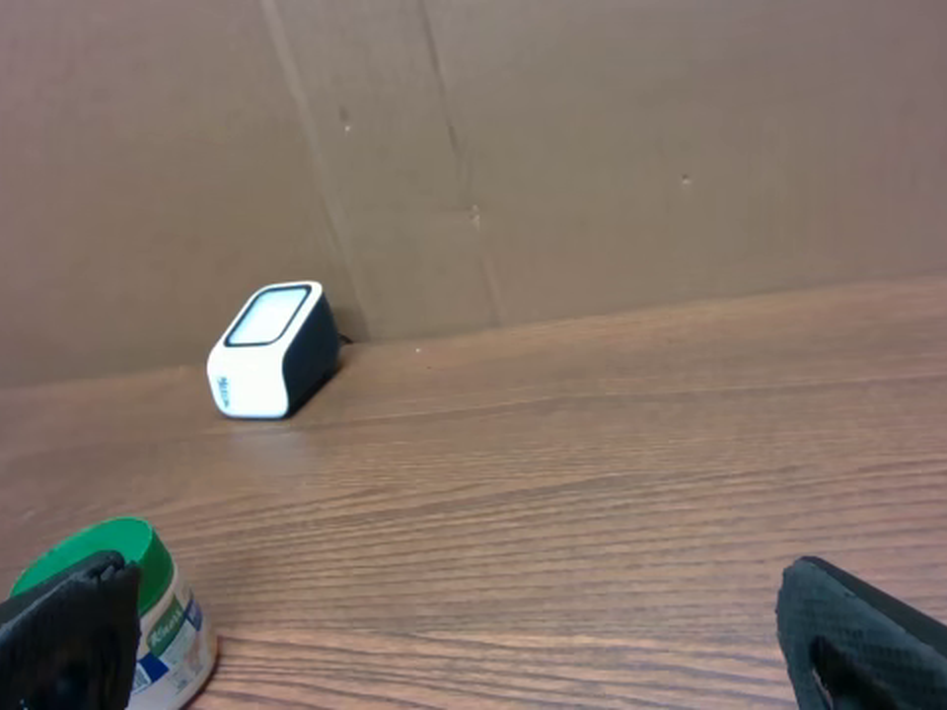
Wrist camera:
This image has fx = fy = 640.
What lateral offset do the fingertips have to make up to be aligned with the green lid? In millimeters, please. A rough figure will do. Positive means right. -> -172
Estimate the distance from the camera to the green lid. In millimeters, please. A rough figure will do. -> 313
